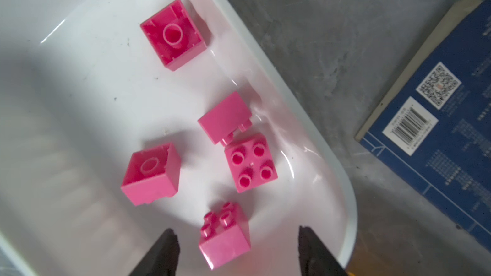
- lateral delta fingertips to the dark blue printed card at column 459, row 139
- It's 17.8 centimeters to the right.
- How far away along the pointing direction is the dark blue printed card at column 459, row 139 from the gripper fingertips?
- Close to 8.5 centimeters.
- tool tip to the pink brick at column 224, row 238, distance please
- It's 6.2 centimeters.
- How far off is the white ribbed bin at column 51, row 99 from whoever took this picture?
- Around 16.1 centimeters.
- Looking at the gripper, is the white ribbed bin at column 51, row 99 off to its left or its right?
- It's left for the white ribbed bin at column 51, row 99.
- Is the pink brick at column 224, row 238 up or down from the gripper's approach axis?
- Move the gripper down.
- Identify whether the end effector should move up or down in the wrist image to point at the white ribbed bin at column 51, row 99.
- Up in the wrist-cam view.
